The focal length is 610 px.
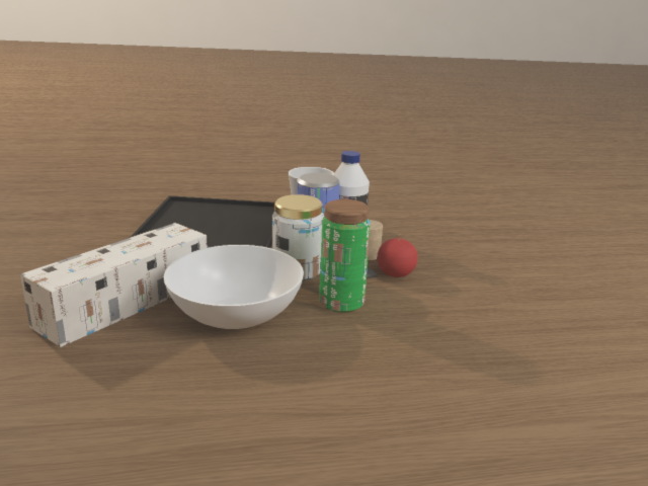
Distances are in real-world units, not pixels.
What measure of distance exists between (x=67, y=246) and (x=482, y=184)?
85.7 centimetres

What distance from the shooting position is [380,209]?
1.182m

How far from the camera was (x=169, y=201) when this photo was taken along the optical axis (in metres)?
1.164

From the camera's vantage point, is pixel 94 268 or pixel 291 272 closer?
pixel 94 268

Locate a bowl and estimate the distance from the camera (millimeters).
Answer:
[234, 285], 846 millimeters

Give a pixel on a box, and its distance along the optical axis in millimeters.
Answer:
(104, 284), 742 millimeters

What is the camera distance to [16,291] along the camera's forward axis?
2.751 ft

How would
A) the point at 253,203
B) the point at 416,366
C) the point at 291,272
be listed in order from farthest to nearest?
the point at 253,203
the point at 291,272
the point at 416,366

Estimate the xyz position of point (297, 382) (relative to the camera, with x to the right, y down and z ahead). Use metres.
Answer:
(-0.029, 0.152, 0.669)

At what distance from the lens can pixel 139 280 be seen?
781 mm

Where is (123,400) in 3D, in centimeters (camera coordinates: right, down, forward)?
(-20.5, 16.1, 63.4)

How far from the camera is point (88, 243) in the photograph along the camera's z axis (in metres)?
0.987

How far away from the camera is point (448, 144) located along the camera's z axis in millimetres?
1685

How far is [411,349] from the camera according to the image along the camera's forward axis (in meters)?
0.733

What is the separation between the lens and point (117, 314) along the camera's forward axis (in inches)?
30.31

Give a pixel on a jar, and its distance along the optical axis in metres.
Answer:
(300, 231), 0.852 metres

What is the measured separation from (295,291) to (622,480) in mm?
404

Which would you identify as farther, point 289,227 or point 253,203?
point 253,203

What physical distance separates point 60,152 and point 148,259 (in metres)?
0.807

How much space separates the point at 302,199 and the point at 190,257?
6.97 inches
